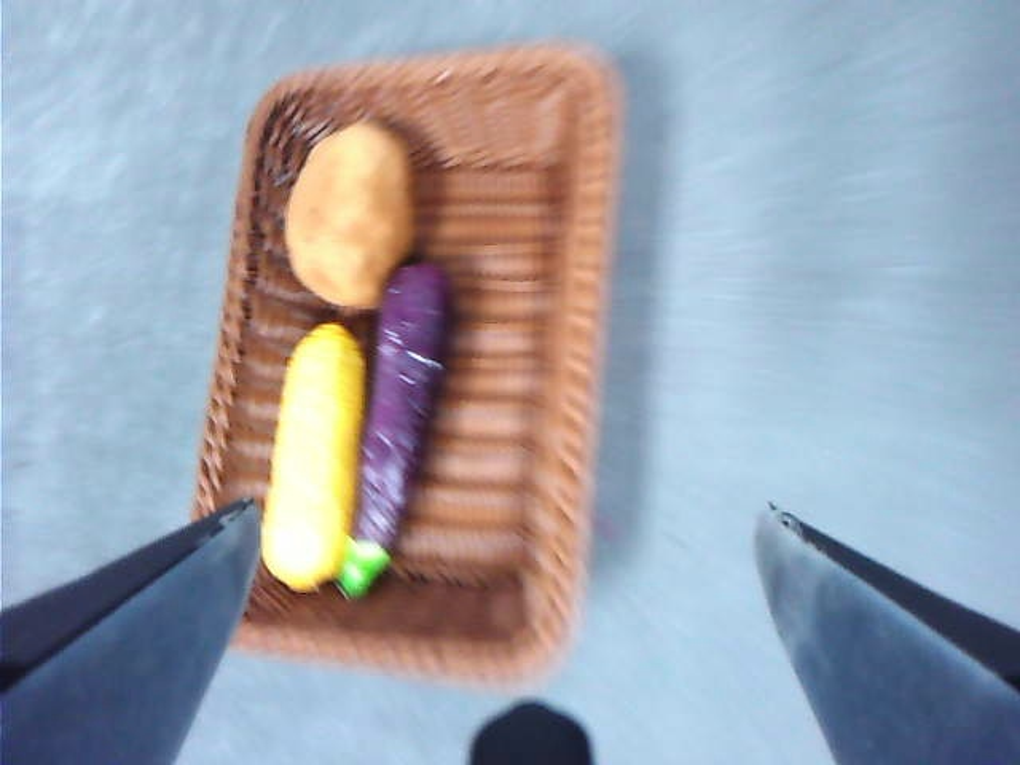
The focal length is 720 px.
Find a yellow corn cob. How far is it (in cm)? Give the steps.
Location: (313, 482)
Edge pixels: (297, 590), (335, 324)
Apparent size = √((335 - 297)² + (590 - 324)²) = 269 px
Physical size ≈ 13.4 cm
Depth = focal length · physical size / apparent size = 720 · 13.4 / 269 = 35.9 cm
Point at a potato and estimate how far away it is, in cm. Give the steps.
Location: (348, 207)
Edge pixels: (314, 290), (392, 135)
Apparent size = √((392 - 314)² + (290 - 135)²) = 174 px
Physical size ≈ 8.7 cm
Depth = focal length · physical size / apparent size = 720 · 8.7 / 174 = 36.0 cm
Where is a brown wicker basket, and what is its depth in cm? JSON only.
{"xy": [512, 131], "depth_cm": 37.3}
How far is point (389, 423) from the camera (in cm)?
34.7
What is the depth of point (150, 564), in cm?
8.0
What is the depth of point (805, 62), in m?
0.381
